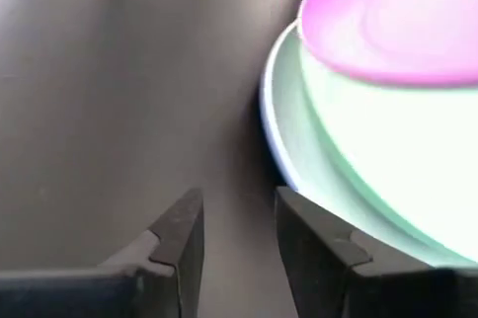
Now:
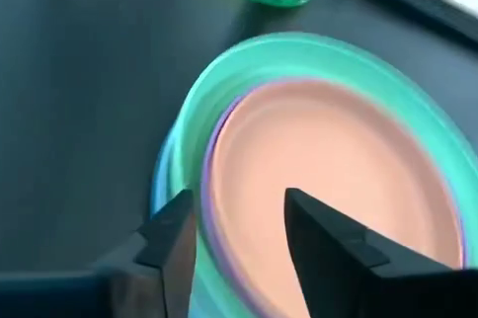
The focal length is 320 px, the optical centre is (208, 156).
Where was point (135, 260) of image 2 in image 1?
on the gripper
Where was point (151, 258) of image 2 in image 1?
on the gripper
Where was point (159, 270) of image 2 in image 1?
on the gripper
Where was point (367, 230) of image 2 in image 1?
on the gripper
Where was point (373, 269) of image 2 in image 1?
on the gripper
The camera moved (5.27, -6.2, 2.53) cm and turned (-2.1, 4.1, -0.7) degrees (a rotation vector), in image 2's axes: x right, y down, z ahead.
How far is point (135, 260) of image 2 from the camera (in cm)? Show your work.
Same point in image 1: it moves with the camera, so can't triangulate
Estimated depth ≈ 6.1 cm
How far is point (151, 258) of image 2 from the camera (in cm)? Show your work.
Same point in image 1: it moves with the camera, so can't triangulate
Estimated depth ≈ 6.2 cm
